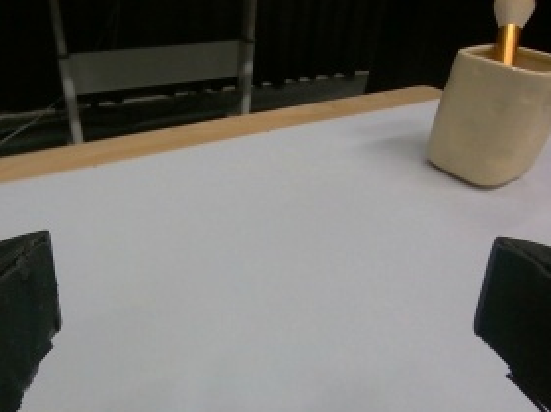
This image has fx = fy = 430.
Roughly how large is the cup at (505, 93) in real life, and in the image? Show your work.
True size ≈ 13.9 cm
Endpoints: (466, 180), (527, 47)
Size in pixels = √((527 − 466)² + (180 − 47)²) = 146 px
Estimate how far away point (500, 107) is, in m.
0.364
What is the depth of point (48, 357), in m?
0.235
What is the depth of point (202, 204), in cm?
36.9
